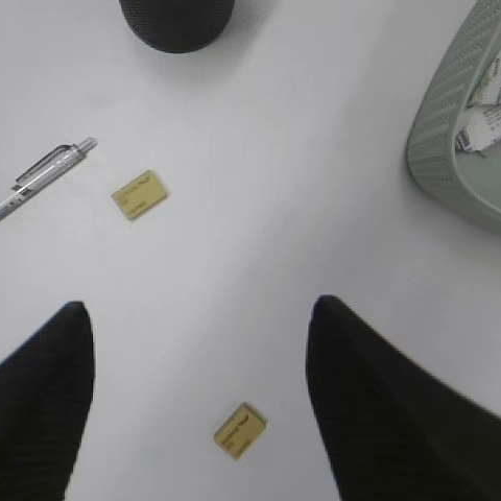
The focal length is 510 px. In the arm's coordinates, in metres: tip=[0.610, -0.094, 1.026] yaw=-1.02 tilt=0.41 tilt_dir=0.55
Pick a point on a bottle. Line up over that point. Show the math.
Bottle: at (175, 26)
Where the gripper would land: (196, 260)
Gap right in the image ~ -0.013 m
Gap up in the image ~ 0.147 m
Image right, in the arm's axes = (cos(yaw), sin(yaw)) = (cos(-1.02), sin(-1.02)) = (0.523, -0.852)
Image up, in the arm's axes = (-sin(yaw), cos(yaw)) = (0.852, 0.523)
Move = gap right * image right + gap up * image up = -0.013 * (0.523, -0.852) + 0.147 * (0.852, 0.523) = (0.118, 0.088) m
Target = tip + move = (0.610, -0.094) + (0.118, 0.088) = (0.728, -0.006) m
Distance to move = sqrt(0.118**2 + 0.088**2) = 0.147 m
Lined up to begin with (within 0.02 m)? 0.147 >= 0.02, so no
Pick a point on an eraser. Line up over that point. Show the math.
Eraser: at (145, 192)
Where the gripper would land: (196, 260)
Gap right in the image ~ -0.035 m
Gap up in the image ~ 0.048 m
Image right, in the arm's axes = (cos(yaw), sin(yaw)) = (cos(-1.02), sin(-1.02)) = (0.523, -0.852)
Image up, in the arm's axes = (-sin(yaw), cos(yaw)) = (0.852, 0.523)
Move = gap right * image right + gap up * image up = -0.035 * (0.523, -0.852) + 0.048 * (0.852, 0.523) = (0.023, 0.055) m
Target = tip + move = (0.610, -0.094) + (0.023, 0.055) = (0.633, -0.039) m
Distance to move = sqrt(0.023**2 + 0.055**2) = 0.060 m
Lined up to begin with (within 0.02 m)? 0.060 >= 0.02, so no
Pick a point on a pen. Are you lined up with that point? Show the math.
Pen: at (56, 162)
Where the gripper would land: (196, 260)
Gap right in the image ~ -0.095 m
Gap up in the image ~ 0.068 m
Image right, in the arm's axes = (cos(yaw), sin(yaw)) = (cos(-1.02), sin(-1.02)) = (0.523, -0.852)
Image up, in the arm's axes = (-sin(yaw), cos(yaw)) = (0.852, 0.523)
Move = gap right * image right + gap up * image up = -0.095 * (0.523, -0.852) + 0.068 * (0.852, 0.523) = (0.008, 0.117) m
Target = tip + move = (0.610, -0.094) + (0.008, 0.117) = (0.618, 0.023) m
Distance to move = sqrt(0.008**2 + 0.117**2) = 0.117 m
Lined up (within 0.02 m)? 0.117 >= 0.02, so no
